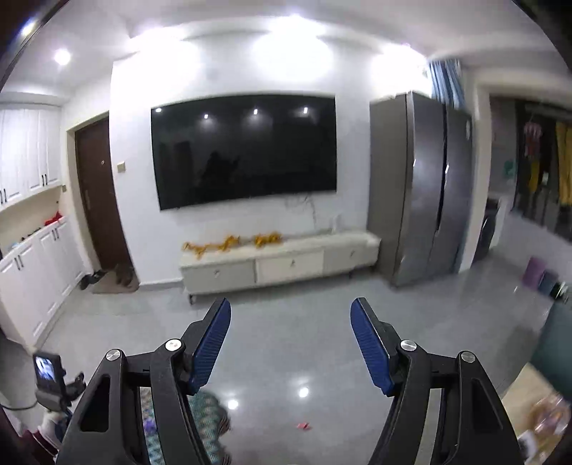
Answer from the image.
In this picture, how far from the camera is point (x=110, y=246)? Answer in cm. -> 217.3 centimeters
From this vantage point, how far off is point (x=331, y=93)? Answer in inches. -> 64.0 inches
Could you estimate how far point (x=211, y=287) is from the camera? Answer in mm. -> 1762 millimeters
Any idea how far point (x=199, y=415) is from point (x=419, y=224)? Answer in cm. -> 194.8 centimeters
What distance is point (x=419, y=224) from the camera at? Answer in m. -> 1.651 meters
